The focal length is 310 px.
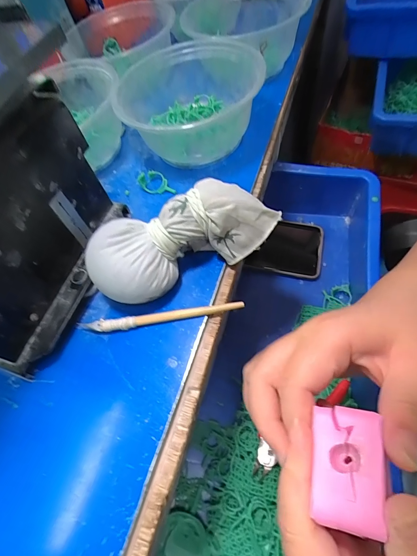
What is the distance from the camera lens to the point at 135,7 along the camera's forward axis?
1.158 feet

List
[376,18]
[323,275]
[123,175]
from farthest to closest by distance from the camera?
[376,18] → [323,275] → [123,175]

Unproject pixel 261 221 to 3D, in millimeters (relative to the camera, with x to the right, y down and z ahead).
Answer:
(40, -43, 234)

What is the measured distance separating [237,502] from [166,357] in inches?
6.58

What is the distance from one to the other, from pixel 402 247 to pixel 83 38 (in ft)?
1.654

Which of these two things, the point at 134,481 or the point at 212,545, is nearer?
the point at 134,481

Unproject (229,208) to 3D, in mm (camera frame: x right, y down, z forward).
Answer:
(15, -49, 218)

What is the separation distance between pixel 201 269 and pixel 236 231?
0.041 meters

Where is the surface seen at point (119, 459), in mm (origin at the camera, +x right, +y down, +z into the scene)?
(-54, 110, 188)

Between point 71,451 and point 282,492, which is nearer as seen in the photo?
point 282,492

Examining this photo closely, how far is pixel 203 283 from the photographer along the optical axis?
0.783 ft

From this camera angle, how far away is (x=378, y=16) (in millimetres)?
449

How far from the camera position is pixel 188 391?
20.6cm

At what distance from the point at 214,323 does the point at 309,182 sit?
0.248m

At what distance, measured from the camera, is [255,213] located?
23.1cm

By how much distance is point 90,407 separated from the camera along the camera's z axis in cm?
20.6

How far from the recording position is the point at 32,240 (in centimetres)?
20.3

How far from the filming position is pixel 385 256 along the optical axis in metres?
0.414

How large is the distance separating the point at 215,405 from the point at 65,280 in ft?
0.634

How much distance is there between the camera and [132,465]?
18.5 cm

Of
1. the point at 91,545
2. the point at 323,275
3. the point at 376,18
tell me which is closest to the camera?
the point at 91,545

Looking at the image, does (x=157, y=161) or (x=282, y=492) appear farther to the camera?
(x=157, y=161)

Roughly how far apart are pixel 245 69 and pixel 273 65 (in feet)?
0.326
